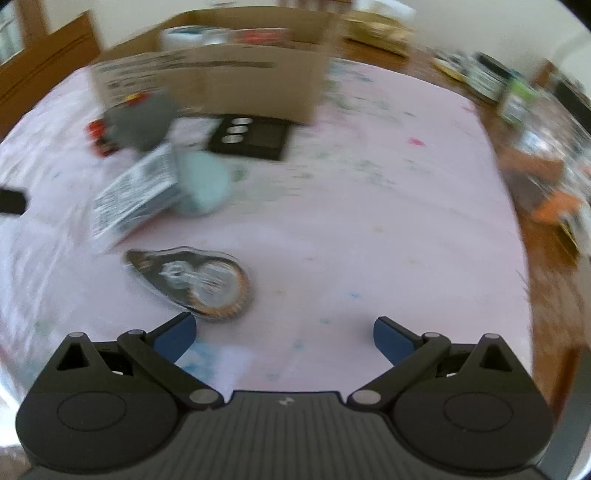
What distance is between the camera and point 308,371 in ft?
0.46

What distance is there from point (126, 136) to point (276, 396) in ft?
0.63

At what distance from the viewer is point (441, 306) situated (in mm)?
158

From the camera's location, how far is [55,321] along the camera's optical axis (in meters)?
0.14

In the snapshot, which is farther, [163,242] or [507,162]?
[507,162]

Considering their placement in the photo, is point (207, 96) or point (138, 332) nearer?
point (138, 332)

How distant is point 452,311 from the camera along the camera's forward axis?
0.513 feet

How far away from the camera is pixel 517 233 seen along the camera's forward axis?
0.19m

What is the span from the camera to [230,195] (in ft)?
0.64

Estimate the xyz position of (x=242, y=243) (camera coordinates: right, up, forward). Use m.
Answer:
(-0.028, 0.006, 0.176)

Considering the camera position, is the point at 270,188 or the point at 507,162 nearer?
the point at 270,188

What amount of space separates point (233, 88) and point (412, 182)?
0.573ft

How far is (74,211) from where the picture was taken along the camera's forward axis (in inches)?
7.36

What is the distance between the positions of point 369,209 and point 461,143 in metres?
0.17

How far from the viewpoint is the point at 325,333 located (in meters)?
0.15

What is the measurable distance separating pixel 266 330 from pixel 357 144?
178 millimetres

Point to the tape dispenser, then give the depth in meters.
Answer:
[192,283], 0.155 meters

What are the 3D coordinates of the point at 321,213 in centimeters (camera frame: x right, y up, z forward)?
(2.5, 2.7, 18.9)
